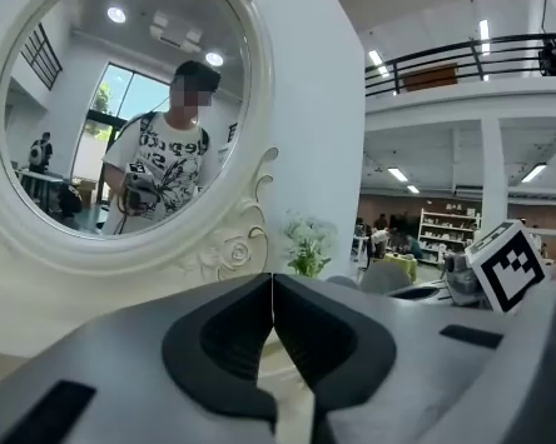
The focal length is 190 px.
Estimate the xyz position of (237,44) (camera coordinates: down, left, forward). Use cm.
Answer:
(-37.5, 8.7, 28.9)

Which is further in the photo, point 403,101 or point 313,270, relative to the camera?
point 403,101

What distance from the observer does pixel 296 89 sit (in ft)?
1.384

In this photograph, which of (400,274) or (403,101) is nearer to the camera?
(400,274)

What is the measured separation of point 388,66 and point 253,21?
3822mm

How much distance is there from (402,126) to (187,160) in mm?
3045

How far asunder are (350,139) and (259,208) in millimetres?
564

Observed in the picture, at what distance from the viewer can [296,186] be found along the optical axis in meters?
0.489

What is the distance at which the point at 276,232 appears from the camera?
0.446m

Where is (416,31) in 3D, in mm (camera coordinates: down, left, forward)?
(-3865, -3089, 2238)

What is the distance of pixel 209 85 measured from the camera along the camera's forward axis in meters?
0.290

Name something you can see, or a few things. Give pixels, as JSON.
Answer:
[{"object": "mirror", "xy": [124, 114]}]

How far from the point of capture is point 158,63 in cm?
22.7

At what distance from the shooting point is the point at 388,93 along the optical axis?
2.402 m

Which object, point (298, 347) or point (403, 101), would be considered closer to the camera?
point (298, 347)

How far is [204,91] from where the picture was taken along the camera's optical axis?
11.37 inches

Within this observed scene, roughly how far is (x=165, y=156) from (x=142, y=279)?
20.6 centimetres

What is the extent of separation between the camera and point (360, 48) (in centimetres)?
74.3
